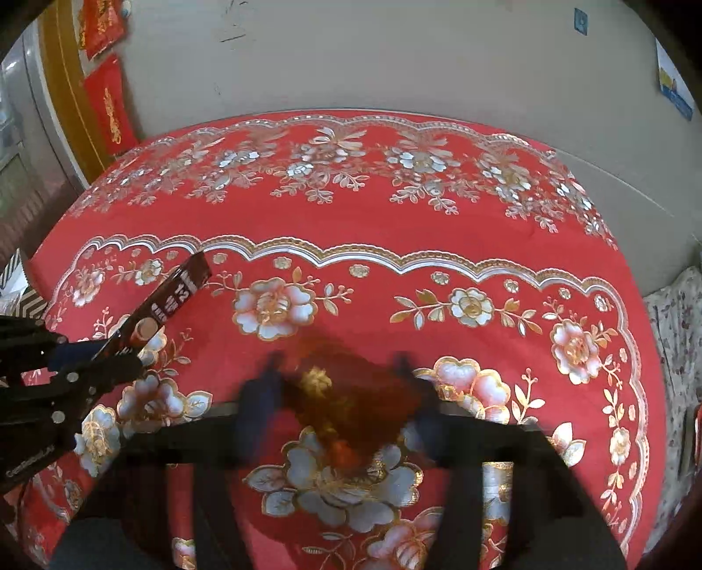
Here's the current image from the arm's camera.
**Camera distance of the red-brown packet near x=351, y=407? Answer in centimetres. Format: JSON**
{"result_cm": 11.8}

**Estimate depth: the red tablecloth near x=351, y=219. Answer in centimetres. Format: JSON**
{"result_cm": 19.8}

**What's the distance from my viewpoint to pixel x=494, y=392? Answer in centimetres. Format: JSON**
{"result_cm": 11.6}

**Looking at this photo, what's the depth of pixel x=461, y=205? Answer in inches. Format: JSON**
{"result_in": 8.0}

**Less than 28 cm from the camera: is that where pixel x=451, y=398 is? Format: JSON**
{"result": true}

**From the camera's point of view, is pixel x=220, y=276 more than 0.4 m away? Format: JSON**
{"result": false}

